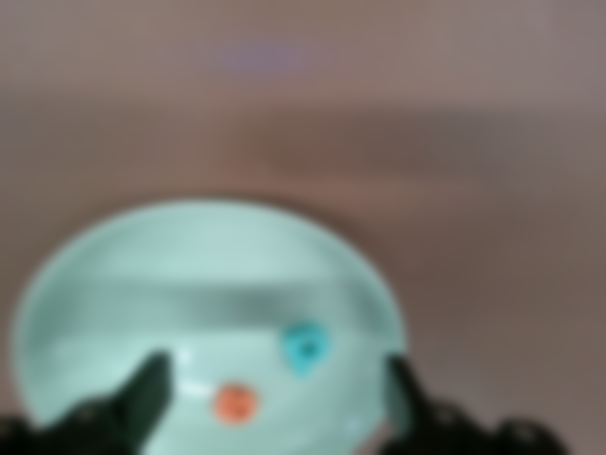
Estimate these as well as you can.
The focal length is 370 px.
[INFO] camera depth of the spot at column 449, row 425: 10 cm.
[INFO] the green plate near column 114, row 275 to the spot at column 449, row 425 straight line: 16 cm.
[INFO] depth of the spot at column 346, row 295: 20 cm.
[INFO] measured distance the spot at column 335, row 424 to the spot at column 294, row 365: 5 cm.
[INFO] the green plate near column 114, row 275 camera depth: 18 cm.
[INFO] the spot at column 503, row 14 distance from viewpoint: 16 cm.
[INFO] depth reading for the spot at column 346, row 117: 17 cm.
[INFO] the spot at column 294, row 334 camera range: 21 cm.
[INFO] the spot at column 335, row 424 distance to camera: 23 cm.
